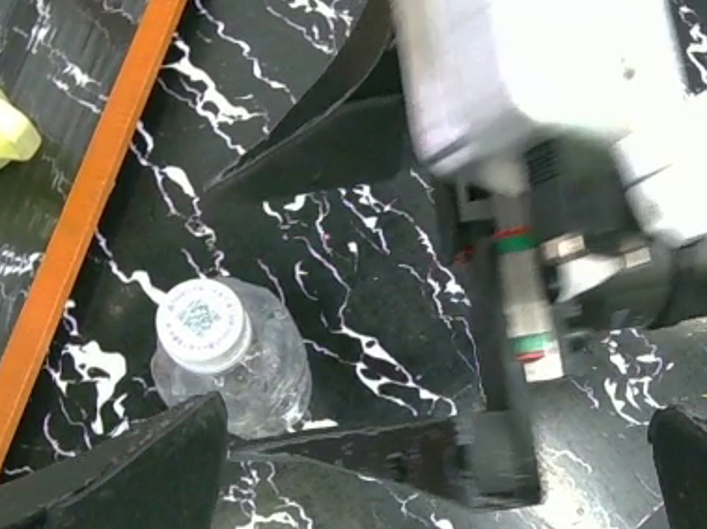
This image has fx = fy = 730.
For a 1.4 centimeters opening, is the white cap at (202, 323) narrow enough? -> no
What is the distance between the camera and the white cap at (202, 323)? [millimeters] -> 251 millimeters from the camera.
